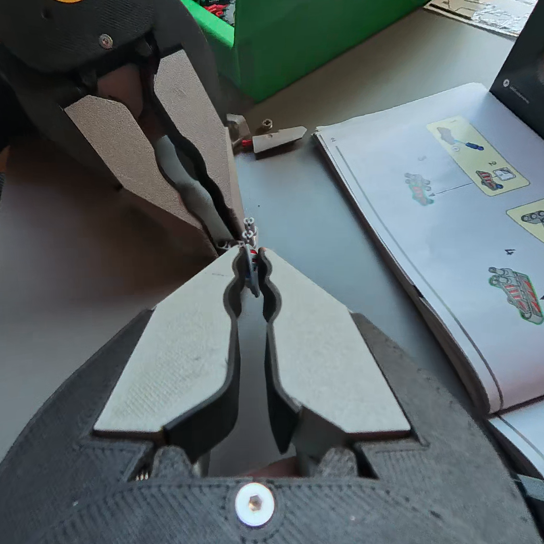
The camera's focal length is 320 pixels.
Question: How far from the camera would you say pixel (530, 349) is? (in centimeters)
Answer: The range from the camera to pixel (530, 349) is 14.4 cm.

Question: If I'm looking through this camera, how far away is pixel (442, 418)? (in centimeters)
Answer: The distance from the camera to pixel (442, 418) is 6.8 cm.

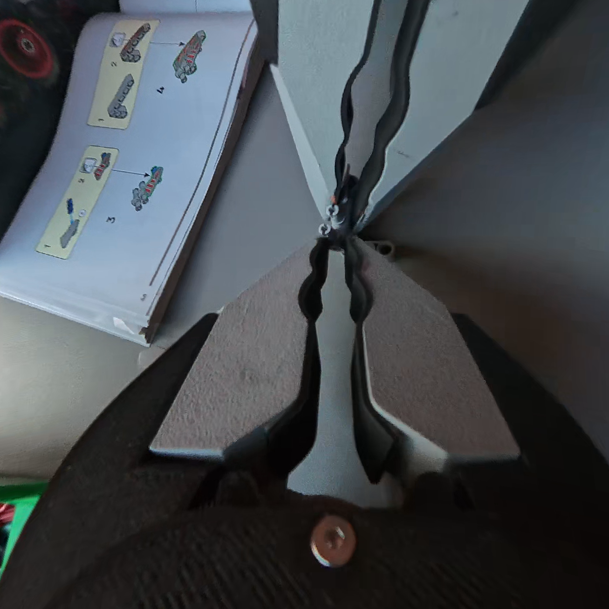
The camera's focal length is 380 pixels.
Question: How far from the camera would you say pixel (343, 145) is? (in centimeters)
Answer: The range from the camera to pixel (343, 145) is 12.0 cm.

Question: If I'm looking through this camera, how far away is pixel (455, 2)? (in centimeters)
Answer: The distance from the camera to pixel (455, 2) is 8.4 cm.

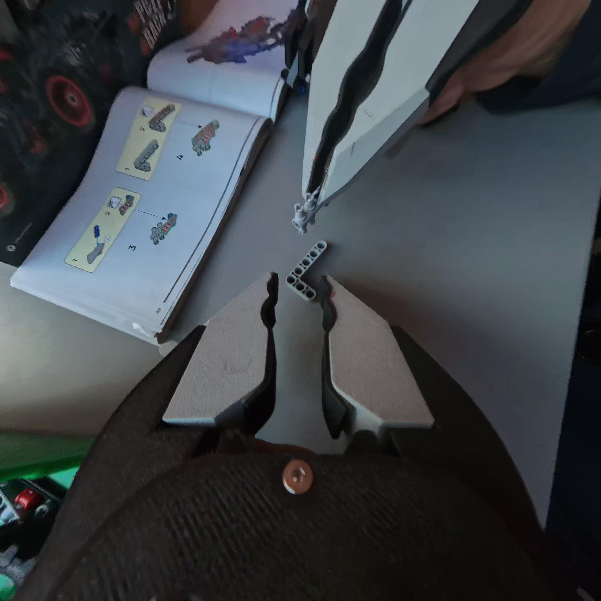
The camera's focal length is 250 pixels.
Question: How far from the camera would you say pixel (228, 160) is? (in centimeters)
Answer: The range from the camera to pixel (228, 160) is 19.1 cm.

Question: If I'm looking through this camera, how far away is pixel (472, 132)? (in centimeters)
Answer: The distance from the camera to pixel (472, 132) is 20.5 cm.

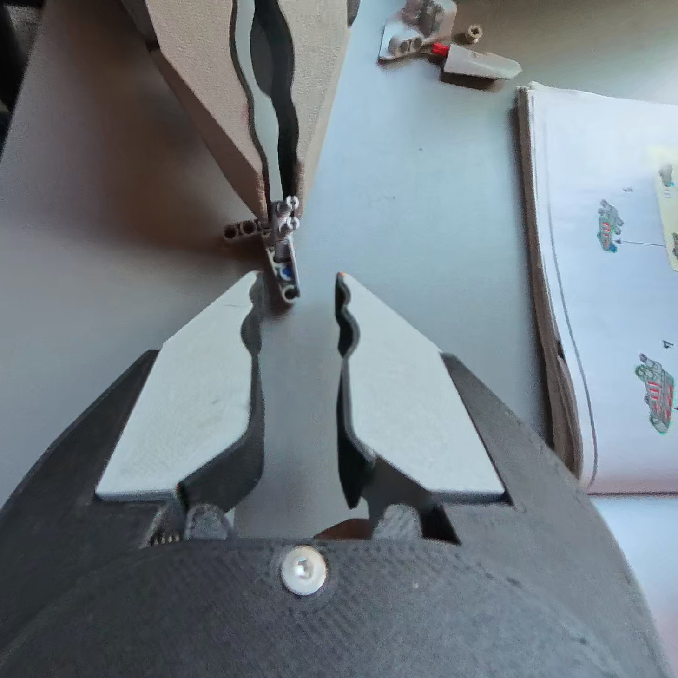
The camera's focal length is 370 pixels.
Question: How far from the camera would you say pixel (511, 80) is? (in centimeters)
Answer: The range from the camera to pixel (511, 80) is 19.8 cm.

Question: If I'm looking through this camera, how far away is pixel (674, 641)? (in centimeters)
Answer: The distance from the camera to pixel (674, 641) is 16.7 cm.

